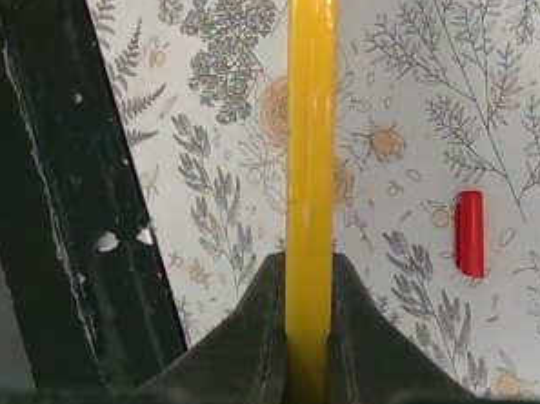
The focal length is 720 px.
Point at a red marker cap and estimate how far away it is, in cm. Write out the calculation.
Position in the image: (468, 213)
Opposite edges: (470, 191), (470, 275)
Span in the image = 275 - 191 = 84 px
Physical span ≈ 4.1 cm
Depth = focal length × physical span / span in the image = 720 × 4.1 / 84 = 35.1 cm
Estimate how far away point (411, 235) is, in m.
0.367
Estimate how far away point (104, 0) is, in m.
0.430
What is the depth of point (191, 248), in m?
0.417
